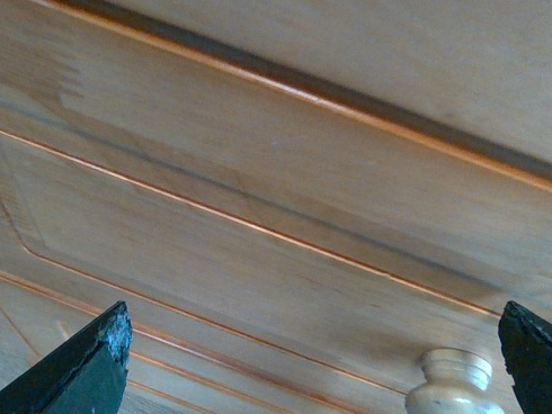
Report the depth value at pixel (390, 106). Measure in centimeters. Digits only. 6.6
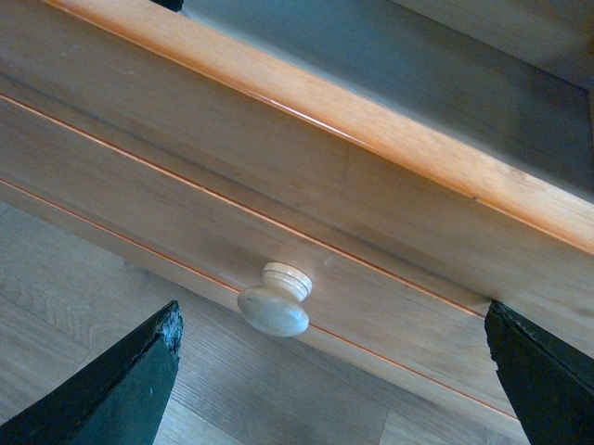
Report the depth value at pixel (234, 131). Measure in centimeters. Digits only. 7.2
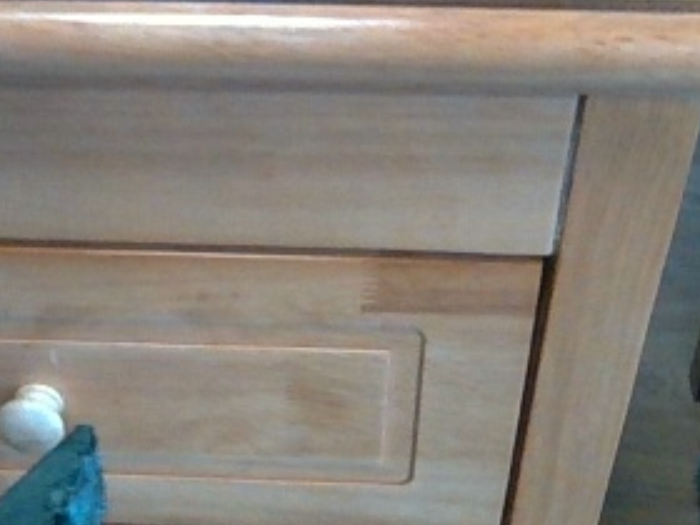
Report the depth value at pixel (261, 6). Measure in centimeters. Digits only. 28.7
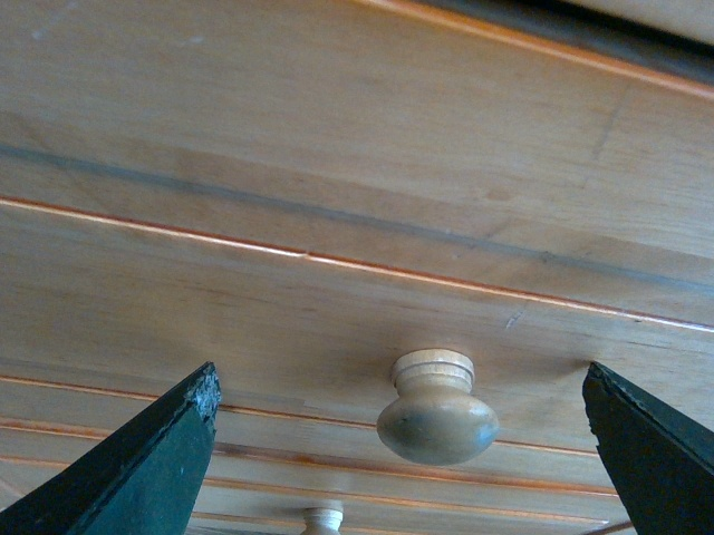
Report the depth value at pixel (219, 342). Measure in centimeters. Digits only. 9.8
